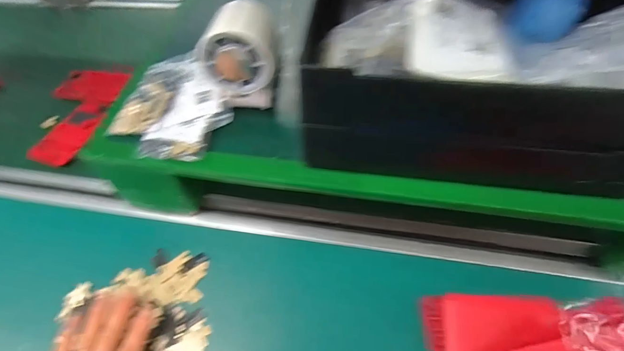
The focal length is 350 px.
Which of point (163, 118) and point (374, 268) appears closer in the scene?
point (163, 118)

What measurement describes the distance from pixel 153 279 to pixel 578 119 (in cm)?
40.7

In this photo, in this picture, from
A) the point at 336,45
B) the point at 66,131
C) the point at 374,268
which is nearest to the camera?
the point at 336,45

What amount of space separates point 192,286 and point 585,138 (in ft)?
1.211

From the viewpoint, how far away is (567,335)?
0.889 feet

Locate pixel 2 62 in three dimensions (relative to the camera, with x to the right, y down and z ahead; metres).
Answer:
(-0.879, -0.322, 0.914)

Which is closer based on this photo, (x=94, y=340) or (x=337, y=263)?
(x=94, y=340)

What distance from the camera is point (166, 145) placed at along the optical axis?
0.316 meters

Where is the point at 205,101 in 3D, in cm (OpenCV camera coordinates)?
(-10.3, -7.1, 32.7)

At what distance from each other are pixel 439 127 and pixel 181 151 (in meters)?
0.240

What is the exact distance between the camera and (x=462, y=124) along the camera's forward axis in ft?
1.070

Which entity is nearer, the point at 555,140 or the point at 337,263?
the point at 555,140

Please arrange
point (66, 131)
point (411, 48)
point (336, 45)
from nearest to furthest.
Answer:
point (411, 48)
point (336, 45)
point (66, 131)

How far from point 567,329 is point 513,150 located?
13.9cm

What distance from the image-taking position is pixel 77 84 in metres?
0.511

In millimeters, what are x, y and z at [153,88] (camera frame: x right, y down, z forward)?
(-167, -91, 352)

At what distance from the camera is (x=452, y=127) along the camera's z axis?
0.330m

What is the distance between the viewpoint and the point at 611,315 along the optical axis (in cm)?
25.7

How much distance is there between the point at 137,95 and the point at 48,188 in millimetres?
392

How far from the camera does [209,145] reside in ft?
1.052

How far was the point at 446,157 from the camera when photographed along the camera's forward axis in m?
0.335

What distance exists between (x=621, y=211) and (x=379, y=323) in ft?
1.181

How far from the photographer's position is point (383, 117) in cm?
34.7
